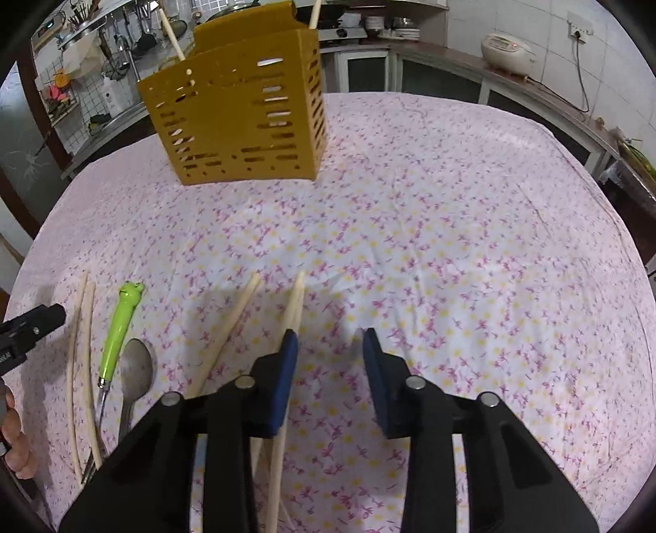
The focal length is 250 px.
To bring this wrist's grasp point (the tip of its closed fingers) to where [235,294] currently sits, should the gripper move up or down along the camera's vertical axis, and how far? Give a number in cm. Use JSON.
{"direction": "up", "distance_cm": 2.1}

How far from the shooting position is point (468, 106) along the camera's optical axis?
0.31m

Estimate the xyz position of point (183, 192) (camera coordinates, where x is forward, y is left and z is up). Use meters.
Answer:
(0.222, 0.150, 0.080)

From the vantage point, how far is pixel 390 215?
0.589 feet

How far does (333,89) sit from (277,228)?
1.12 meters

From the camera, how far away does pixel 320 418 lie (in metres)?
0.11

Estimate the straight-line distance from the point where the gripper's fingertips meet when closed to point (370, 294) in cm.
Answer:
3.6

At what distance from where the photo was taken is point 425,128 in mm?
254

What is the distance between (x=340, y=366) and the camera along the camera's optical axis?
0.410ft

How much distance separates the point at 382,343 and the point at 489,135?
12.32 inches

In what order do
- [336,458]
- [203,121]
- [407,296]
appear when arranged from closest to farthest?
[336,458] → [407,296] → [203,121]

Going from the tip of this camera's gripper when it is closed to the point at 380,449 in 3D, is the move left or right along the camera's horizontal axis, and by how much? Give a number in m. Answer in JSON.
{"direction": "right", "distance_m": 0.024}

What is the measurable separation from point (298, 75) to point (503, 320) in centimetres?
21.0

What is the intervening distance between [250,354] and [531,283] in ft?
0.63

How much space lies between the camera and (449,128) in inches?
10.05

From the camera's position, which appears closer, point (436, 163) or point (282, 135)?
point (282, 135)

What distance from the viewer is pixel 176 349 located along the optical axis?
0.436 feet

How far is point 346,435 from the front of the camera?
105 mm

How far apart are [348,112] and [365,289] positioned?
0.26 meters

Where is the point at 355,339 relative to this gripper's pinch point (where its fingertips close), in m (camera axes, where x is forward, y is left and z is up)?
(0.003, -0.013, -0.002)

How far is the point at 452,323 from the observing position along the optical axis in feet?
0.43

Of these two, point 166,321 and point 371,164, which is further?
point 371,164

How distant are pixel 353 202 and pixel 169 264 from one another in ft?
0.50

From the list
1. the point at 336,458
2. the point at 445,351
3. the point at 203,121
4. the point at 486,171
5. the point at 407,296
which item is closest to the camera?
the point at 336,458

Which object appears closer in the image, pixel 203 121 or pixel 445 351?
pixel 445 351

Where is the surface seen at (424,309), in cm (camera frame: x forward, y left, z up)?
(13.7, -5.5, -2.3)

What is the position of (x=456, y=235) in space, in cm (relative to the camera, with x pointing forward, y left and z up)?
(16.5, -9.2, 2.4)
